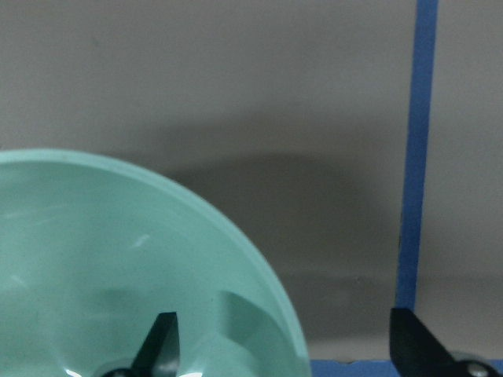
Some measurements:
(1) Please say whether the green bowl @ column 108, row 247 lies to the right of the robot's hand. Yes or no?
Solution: no
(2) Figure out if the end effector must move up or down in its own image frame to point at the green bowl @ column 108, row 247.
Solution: up
